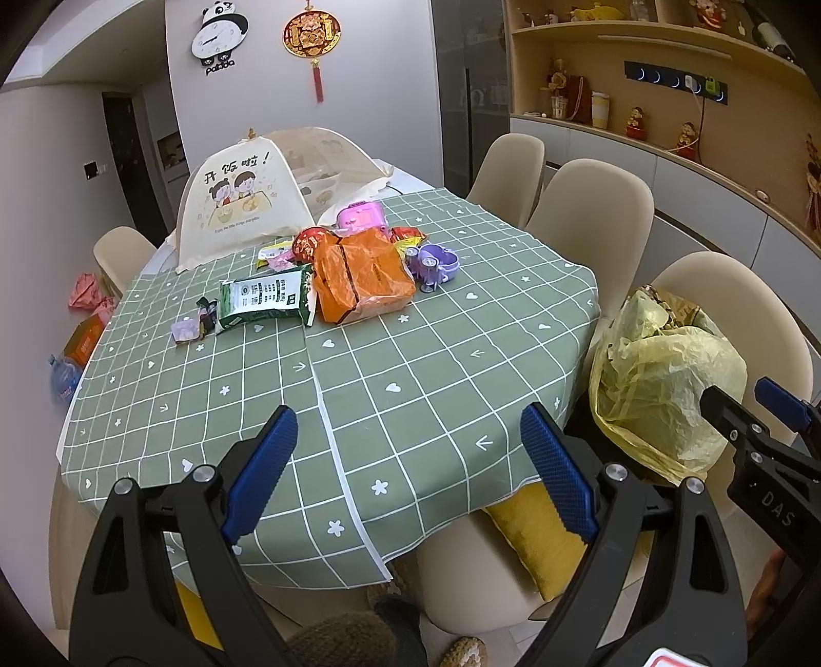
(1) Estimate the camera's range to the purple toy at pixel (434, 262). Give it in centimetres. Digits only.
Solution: 40.8
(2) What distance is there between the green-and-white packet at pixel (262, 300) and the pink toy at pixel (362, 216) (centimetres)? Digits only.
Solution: 20.6
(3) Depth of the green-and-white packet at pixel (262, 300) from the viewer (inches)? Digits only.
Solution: 15.6
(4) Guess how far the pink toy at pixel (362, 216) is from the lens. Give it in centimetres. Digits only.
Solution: 47.7
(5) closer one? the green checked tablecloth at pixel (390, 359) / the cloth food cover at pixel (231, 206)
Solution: green checked tablecloth
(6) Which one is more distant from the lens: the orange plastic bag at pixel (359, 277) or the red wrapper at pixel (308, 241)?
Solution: red wrapper
